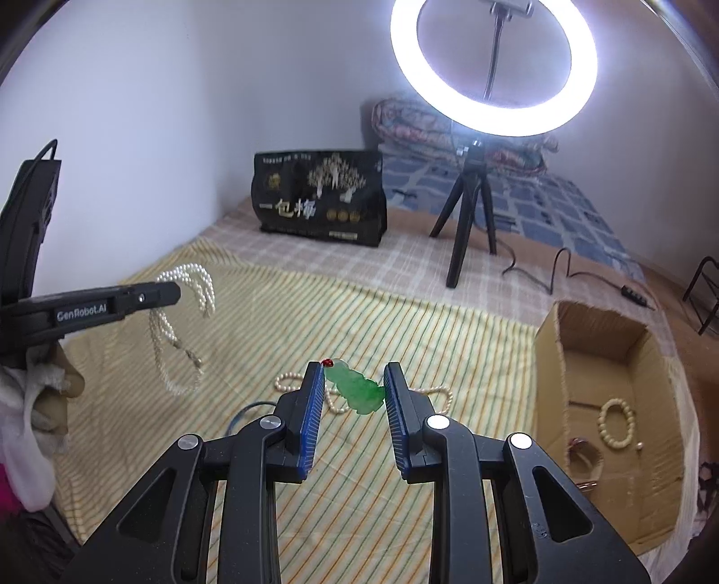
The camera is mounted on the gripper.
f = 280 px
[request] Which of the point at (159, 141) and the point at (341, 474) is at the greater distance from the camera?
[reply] I think the point at (159, 141).
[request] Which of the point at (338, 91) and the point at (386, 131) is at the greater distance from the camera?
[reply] I think the point at (386, 131).
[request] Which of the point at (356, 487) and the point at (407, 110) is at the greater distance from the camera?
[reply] I think the point at (407, 110).
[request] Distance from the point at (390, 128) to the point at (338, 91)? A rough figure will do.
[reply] Straight line: 0.27 m.
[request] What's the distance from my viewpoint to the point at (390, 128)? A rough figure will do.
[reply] Around 0.94 m.
